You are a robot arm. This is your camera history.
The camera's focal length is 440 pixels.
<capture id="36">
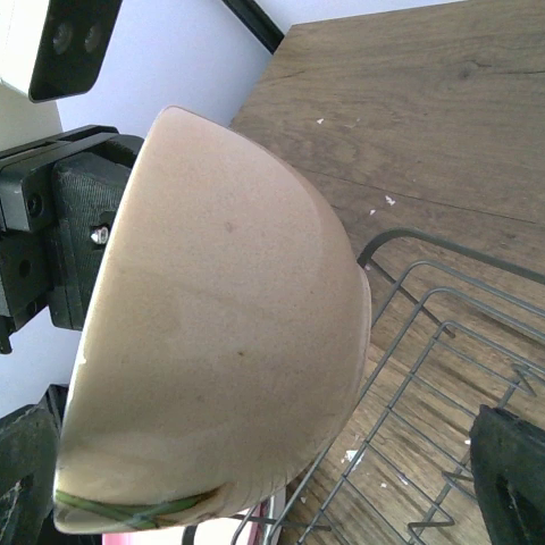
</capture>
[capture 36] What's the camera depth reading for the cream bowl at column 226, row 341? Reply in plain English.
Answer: From the lens, the cream bowl at column 226, row 341 is about 85 mm away.
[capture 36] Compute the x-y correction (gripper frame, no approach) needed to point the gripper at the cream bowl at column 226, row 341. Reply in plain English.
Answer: To aim the arm at the cream bowl at column 226, row 341, jog it 8 mm left and 23 mm up.
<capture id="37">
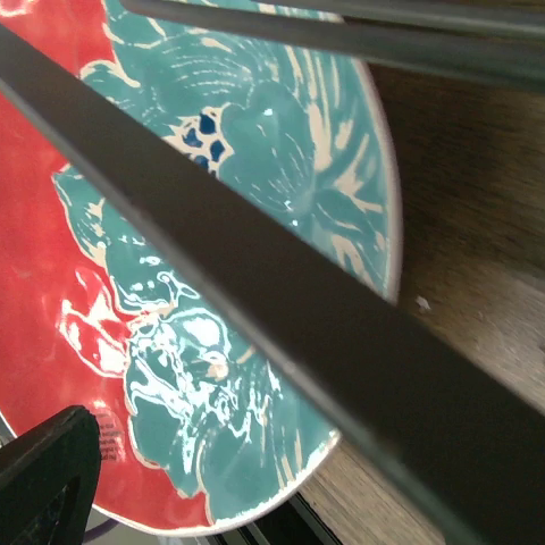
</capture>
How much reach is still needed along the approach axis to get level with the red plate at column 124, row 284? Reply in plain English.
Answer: The axial distance from the jaws to the red plate at column 124, row 284 is 91 mm.
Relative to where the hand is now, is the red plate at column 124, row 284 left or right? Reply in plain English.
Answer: To line up with the red plate at column 124, row 284, the gripper must shift left.
